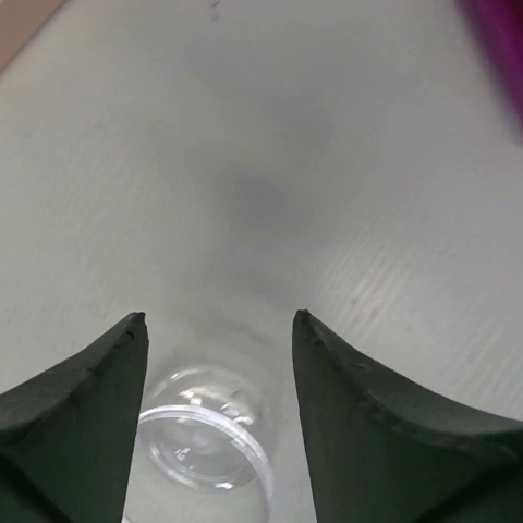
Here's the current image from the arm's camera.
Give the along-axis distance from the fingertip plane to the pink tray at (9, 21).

154 mm

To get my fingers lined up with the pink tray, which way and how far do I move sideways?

left: 100 mm

